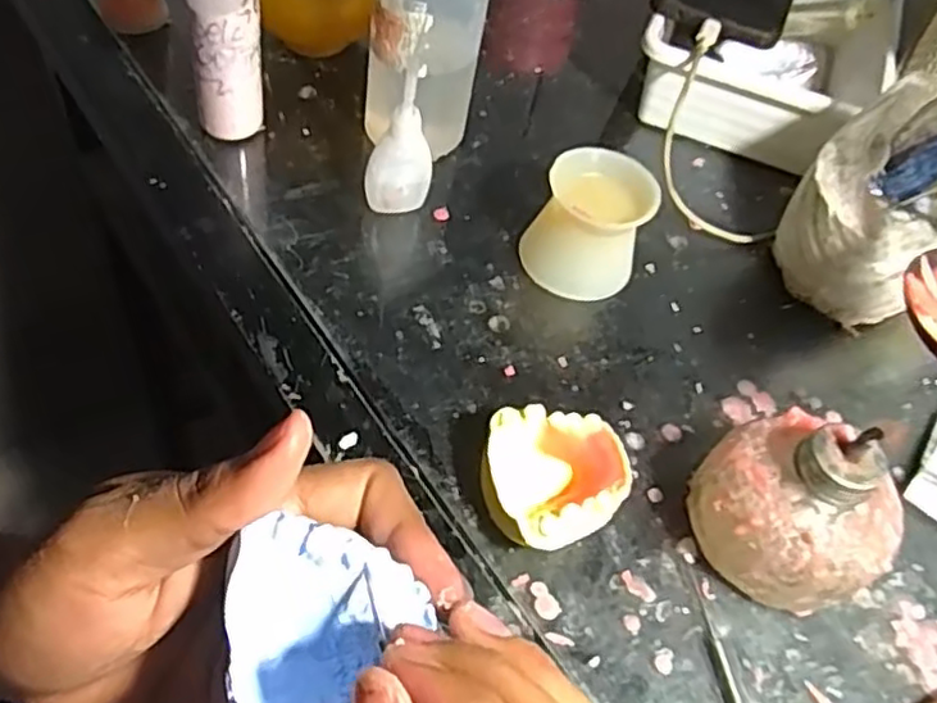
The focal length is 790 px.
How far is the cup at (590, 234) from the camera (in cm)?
42.7
